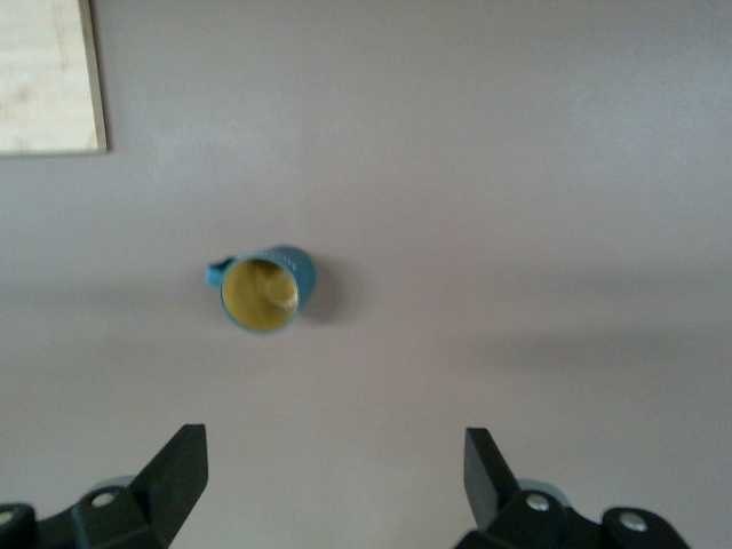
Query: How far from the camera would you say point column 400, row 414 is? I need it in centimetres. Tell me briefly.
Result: Roughly 55.5 centimeters.
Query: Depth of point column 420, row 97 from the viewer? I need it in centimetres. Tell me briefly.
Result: 47.9 centimeters.
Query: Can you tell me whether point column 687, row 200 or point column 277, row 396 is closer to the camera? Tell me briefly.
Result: The nearer one is point column 687, row 200.
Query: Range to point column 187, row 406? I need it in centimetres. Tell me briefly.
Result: I'd estimate 57.8 centimeters.
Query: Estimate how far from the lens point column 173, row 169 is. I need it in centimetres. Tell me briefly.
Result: Point column 173, row 169 sits about 51.7 centimeters away.
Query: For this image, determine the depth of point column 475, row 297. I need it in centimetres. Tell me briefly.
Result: Its depth is about 51.8 centimeters.
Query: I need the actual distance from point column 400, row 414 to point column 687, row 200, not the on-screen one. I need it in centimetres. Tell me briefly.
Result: Estimated: 40.7 centimeters.
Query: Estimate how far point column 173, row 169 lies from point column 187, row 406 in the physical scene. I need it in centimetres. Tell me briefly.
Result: It's about 30.3 centimeters.
